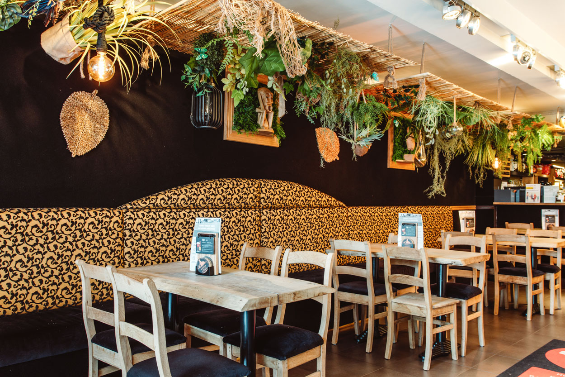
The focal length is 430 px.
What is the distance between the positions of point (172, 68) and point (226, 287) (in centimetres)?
270

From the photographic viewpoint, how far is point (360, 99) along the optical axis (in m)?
5.43

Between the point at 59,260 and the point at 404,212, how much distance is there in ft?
16.5

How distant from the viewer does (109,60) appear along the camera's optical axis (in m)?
3.10

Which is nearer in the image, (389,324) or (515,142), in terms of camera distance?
(389,324)

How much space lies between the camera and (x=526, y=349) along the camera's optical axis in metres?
3.88

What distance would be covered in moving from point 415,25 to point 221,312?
11.3 feet

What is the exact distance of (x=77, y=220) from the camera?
3.27m

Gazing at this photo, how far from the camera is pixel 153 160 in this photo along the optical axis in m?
4.02

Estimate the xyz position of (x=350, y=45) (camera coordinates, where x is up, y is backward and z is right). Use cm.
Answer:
(135, -404, 65)

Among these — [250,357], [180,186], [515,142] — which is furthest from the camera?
[515,142]

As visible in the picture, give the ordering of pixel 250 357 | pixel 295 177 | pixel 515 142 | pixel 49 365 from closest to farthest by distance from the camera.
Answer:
pixel 250 357 → pixel 49 365 → pixel 295 177 → pixel 515 142

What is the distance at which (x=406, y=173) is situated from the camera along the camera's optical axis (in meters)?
7.49

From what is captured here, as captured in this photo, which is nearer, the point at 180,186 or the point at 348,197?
the point at 180,186

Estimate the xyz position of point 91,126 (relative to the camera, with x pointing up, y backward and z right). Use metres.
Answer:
(0.52, -3.57, -1.60)

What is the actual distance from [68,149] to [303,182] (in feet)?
9.45

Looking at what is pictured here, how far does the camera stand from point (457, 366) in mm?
3484

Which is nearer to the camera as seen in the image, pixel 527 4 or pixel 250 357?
pixel 250 357

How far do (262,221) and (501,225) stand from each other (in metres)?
6.58

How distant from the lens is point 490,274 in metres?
5.47

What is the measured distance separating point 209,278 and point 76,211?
4.75 feet

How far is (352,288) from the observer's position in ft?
13.4

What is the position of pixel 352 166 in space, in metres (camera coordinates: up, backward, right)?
(0.32, -6.32, 1.04)
